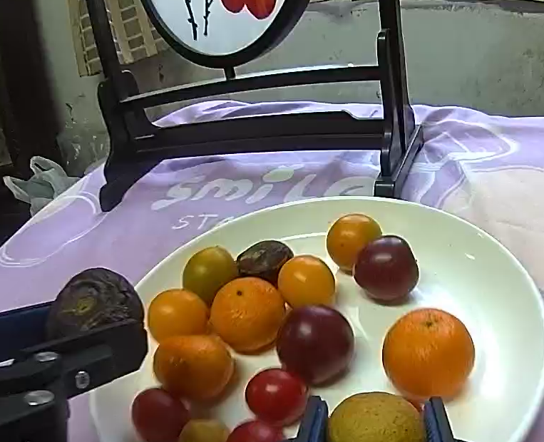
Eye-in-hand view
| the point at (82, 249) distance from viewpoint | 424 mm |
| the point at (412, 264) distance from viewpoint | 245 mm |
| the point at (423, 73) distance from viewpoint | 940 mm |
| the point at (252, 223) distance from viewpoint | 334 mm |
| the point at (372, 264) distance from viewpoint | 251 mm |
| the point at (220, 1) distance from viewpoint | 397 mm |
